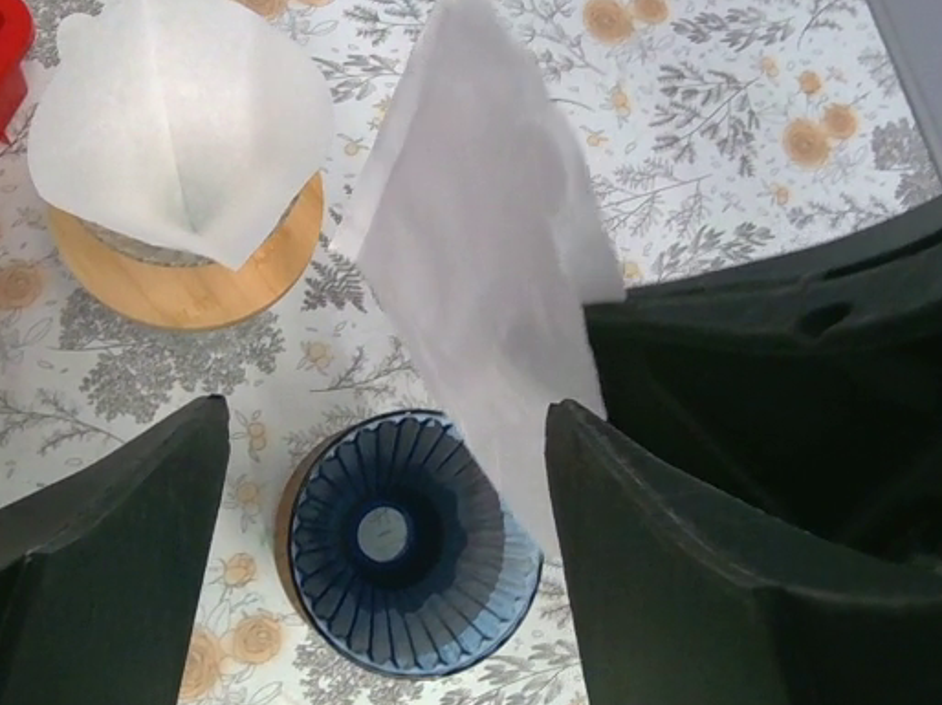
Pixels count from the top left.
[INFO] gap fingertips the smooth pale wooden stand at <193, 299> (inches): 8
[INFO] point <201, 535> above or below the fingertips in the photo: below
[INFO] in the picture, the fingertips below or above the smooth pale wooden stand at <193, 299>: below
